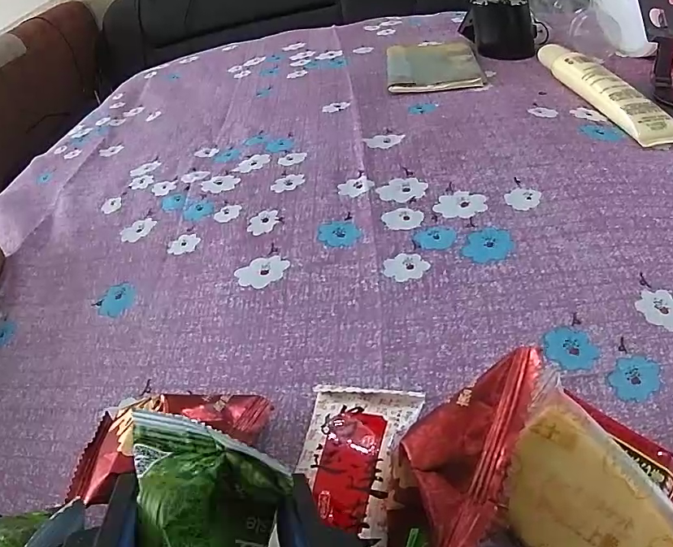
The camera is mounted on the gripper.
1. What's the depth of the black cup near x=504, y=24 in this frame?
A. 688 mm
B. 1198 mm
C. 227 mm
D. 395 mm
D.
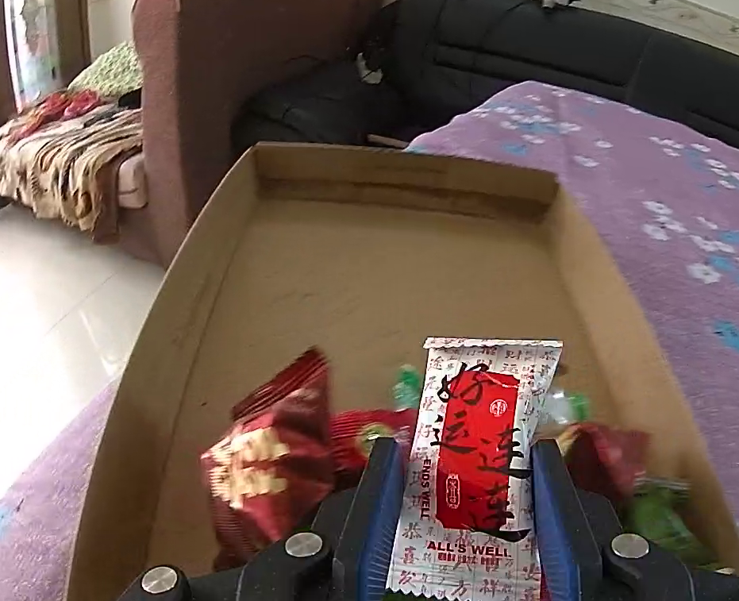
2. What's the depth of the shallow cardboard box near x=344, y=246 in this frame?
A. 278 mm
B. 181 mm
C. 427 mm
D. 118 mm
A.
